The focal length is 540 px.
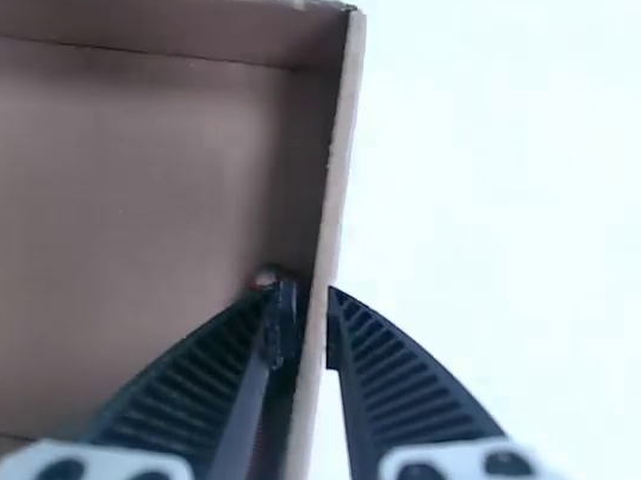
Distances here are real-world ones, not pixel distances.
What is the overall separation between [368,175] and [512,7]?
7.9cm

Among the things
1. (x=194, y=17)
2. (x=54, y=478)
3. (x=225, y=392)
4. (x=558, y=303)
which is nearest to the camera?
(x=54, y=478)

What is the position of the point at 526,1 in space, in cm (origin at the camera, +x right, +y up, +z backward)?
(7.3, 8.5, -18.9)

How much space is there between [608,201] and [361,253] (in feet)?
0.29

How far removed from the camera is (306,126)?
0.630ft

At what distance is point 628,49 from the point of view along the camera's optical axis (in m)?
0.18

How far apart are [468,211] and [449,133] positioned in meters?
0.03

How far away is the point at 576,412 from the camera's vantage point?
18.4cm

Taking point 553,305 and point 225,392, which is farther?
point 553,305

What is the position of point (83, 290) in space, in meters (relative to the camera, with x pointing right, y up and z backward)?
(-0.086, -0.018, -0.199)

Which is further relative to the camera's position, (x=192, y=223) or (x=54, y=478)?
(x=192, y=223)

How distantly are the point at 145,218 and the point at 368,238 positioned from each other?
0.268 ft

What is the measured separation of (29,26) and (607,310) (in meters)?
0.22

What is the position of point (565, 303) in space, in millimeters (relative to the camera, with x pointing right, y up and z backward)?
(85, -22, -185)

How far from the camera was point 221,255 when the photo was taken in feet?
0.64

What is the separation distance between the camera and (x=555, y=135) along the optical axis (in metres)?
0.19

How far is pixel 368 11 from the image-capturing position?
0.19 m

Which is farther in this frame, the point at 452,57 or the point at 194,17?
the point at 452,57

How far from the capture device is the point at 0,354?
7.92 inches

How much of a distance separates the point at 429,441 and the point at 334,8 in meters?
0.11

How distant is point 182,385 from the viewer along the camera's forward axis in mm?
96

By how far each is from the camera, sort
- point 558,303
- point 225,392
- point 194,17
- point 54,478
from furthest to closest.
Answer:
point 558,303 > point 194,17 > point 225,392 > point 54,478

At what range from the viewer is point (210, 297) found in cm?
19.4
